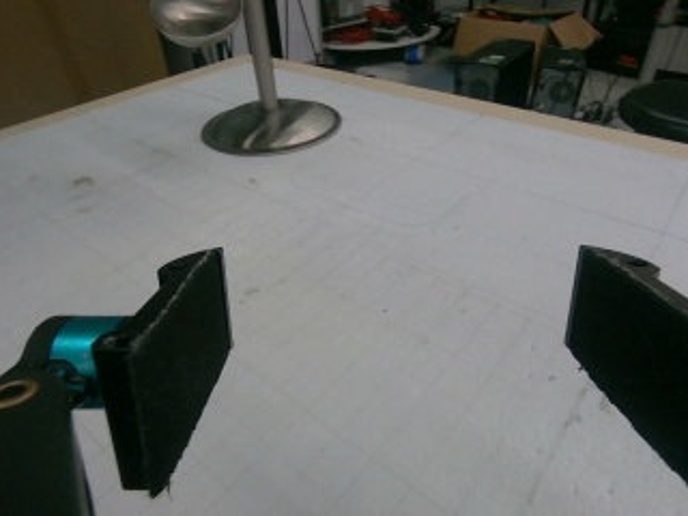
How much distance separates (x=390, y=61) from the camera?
3.009 m

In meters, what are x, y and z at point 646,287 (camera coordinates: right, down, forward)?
(0.052, 0.005, 0.080)

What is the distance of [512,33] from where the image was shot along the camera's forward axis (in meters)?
2.418

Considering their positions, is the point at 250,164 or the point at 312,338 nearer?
the point at 312,338

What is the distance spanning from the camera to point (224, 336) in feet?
0.327

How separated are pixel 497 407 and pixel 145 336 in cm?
18.8

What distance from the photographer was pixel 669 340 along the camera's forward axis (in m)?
0.074

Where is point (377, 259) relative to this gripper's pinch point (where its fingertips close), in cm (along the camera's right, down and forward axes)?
(1.2, -0.6, 19.7)

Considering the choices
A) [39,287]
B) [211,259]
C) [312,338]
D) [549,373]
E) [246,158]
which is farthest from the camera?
[246,158]

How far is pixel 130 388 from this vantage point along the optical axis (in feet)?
0.213

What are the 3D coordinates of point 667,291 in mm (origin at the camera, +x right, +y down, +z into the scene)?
(55, 6, 78)

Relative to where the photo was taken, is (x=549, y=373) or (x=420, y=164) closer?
(x=549, y=373)

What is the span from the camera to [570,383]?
0.736 feet

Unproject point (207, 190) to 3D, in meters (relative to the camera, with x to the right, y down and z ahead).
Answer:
(-0.116, -0.058, 0.398)

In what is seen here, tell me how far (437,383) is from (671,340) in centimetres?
16.3

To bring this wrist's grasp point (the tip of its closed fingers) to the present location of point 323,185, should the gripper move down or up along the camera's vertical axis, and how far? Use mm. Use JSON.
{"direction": "up", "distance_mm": 67}

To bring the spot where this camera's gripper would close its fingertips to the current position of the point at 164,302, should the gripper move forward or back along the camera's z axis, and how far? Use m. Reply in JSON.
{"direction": "back", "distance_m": 0.035}

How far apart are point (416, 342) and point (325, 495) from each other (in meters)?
0.092

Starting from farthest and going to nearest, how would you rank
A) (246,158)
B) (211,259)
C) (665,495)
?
1. (246,158)
2. (665,495)
3. (211,259)

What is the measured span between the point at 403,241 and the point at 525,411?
5.65 inches

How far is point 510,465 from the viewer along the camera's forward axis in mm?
194

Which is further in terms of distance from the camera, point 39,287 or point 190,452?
point 39,287

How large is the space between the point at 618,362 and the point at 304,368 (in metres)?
0.173

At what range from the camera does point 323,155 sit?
0.438 meters

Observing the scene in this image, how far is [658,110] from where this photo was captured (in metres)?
1.019

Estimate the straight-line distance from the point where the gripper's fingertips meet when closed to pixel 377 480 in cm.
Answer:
11.8

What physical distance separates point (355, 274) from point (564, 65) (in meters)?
1.706
